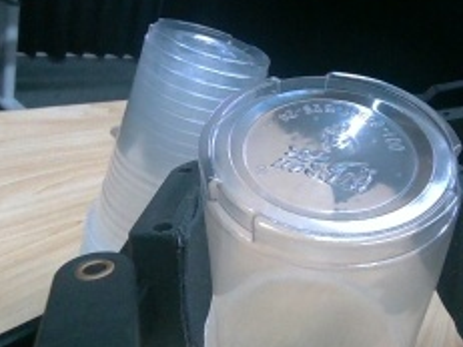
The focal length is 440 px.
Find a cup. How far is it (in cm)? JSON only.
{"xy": [329, 153], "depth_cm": 8.6}
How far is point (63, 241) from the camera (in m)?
0.31
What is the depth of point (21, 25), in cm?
205.3
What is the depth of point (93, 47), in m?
2.42
